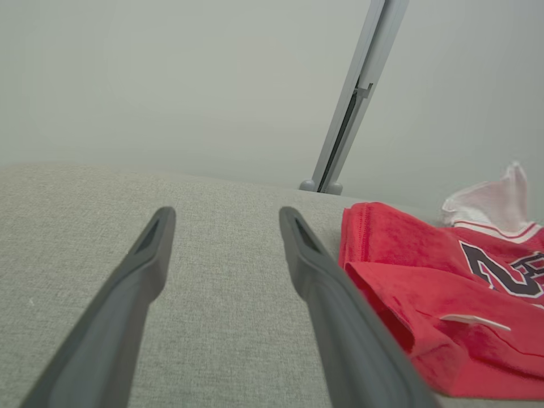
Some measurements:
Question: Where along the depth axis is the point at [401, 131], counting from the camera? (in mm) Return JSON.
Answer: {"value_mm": 755}

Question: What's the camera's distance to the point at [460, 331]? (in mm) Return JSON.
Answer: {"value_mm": 218}

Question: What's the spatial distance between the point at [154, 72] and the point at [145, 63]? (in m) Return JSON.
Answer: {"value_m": 0.026}

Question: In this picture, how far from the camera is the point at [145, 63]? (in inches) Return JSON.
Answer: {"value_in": 22.4}

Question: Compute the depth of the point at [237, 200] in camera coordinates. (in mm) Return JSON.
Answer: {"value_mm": 357}

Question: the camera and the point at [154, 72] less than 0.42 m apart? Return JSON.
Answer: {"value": false}

